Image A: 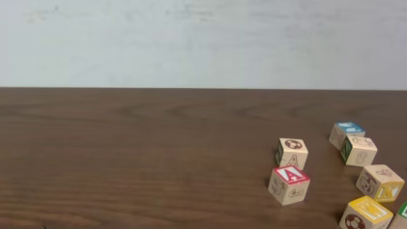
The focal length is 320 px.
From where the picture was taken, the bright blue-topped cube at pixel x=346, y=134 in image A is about 44.2 centimetres away.
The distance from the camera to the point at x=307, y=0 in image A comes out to 56.9 centimetres.
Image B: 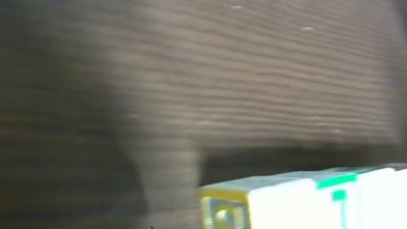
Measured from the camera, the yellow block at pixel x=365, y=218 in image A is 30.7 centimetres away.
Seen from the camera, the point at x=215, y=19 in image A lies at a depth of 55.8 centimetres.
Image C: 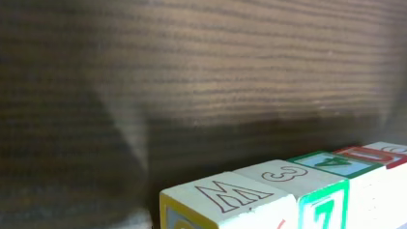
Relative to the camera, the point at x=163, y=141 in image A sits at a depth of 44.1 centimetres.
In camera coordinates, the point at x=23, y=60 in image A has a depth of 53.9 centimetres.
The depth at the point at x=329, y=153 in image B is 18.1 centimetres.
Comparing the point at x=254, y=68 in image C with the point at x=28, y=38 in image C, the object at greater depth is the point at x=254, y=68 in image C.
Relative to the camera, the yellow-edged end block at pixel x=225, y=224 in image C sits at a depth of 7.7 centimetres.
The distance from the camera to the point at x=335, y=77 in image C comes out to 16.9 centimetres.
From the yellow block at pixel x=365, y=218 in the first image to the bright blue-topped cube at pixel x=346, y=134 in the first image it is 15.6 centimetres.
